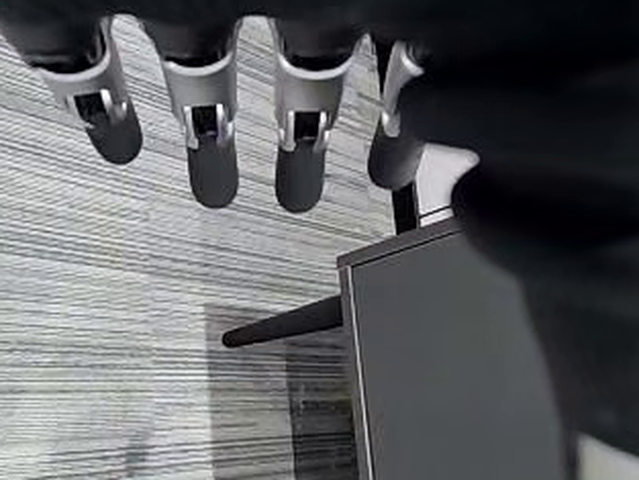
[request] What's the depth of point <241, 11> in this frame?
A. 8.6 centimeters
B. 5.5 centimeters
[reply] A
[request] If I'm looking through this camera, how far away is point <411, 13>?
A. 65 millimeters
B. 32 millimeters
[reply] A
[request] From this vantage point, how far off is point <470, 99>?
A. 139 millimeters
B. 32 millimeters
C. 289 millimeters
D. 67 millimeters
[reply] D
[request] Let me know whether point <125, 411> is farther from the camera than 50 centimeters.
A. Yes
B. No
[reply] A
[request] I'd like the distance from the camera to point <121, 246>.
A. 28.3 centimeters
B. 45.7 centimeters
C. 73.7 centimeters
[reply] C
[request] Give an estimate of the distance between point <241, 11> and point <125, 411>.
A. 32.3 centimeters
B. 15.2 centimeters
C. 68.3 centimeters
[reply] C
